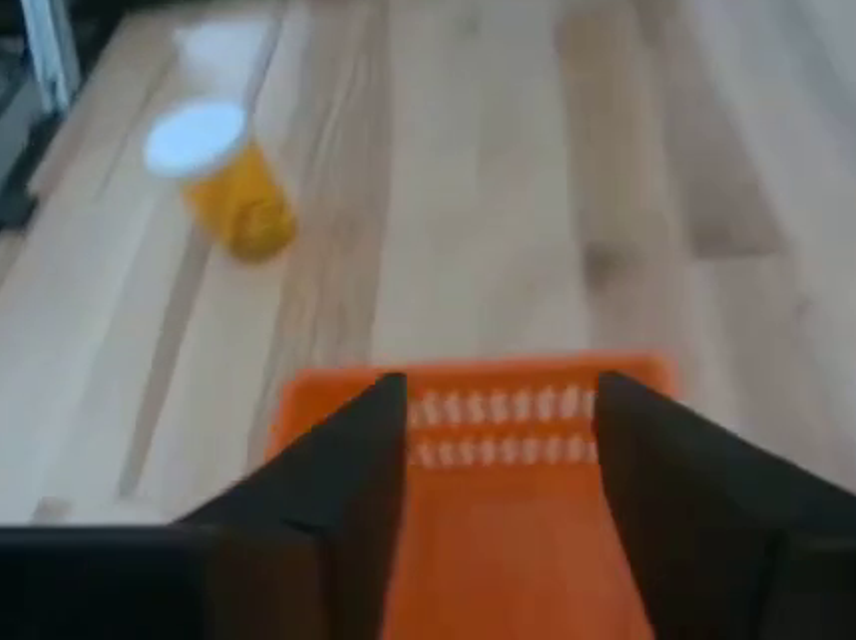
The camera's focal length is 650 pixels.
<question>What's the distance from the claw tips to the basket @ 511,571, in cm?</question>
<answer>Distance is 12.0 cm.</answer>
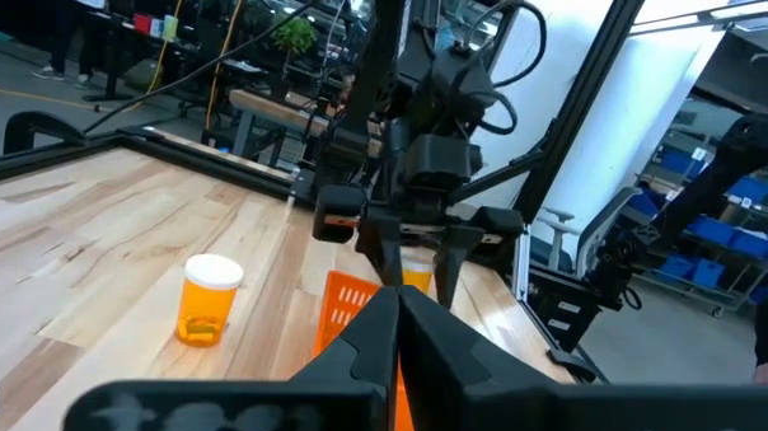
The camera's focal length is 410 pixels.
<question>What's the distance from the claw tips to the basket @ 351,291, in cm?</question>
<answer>Distance is 31.7 cm.</answer>
